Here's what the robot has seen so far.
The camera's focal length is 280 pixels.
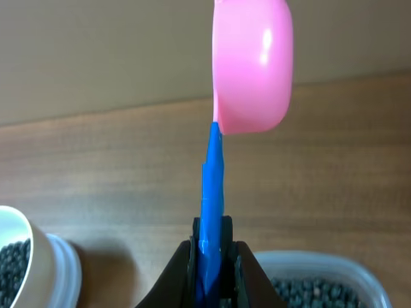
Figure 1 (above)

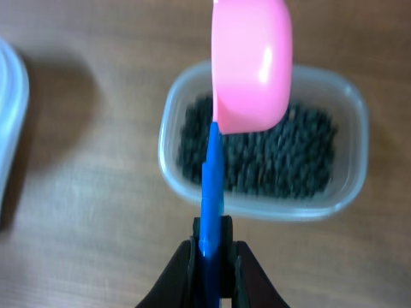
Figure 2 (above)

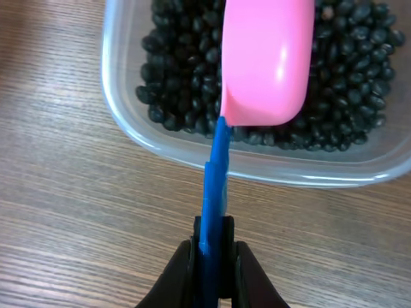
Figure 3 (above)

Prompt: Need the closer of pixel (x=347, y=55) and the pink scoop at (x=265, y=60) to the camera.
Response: The pink scoop at (x=265, y=60)

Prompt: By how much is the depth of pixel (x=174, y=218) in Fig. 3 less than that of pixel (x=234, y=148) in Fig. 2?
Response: 5.1 cm

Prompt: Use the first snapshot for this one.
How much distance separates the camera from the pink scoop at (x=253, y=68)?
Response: ~11.6 cm

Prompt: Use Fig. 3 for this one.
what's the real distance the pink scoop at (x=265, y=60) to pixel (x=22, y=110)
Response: ~19.4 cm

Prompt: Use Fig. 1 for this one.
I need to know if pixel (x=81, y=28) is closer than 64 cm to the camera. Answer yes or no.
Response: Yes

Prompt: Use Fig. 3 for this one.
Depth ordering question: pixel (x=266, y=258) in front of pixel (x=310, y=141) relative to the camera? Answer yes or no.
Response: No

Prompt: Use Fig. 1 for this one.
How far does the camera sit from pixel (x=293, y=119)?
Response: ~41.6 cm

